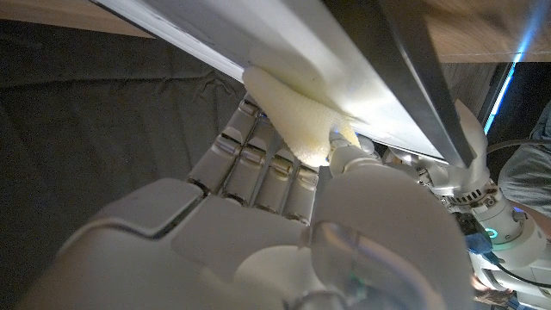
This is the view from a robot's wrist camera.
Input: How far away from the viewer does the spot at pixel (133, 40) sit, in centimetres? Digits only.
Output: 42.0
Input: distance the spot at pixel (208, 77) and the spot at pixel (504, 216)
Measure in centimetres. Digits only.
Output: 62.7
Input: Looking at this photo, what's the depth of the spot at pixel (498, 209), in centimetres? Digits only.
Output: 24.2
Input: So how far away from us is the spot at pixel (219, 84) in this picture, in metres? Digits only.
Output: 0.555
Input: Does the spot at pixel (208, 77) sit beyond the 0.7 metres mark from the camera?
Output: No.
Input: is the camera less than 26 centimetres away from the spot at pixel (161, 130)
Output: No.
